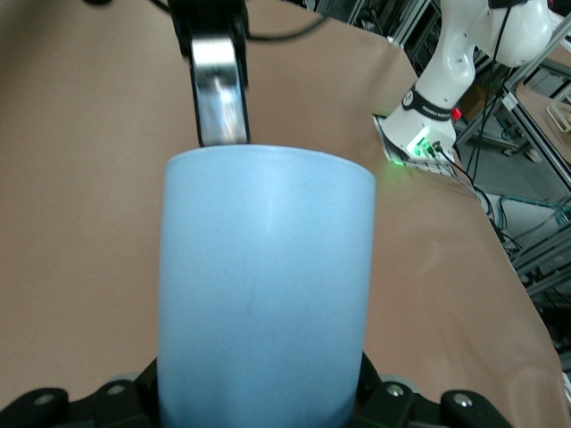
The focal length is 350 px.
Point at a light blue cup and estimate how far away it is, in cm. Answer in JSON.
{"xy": [266, 241], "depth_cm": 9.7}
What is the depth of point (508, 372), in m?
0.613
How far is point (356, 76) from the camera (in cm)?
112.6
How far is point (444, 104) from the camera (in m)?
0.839
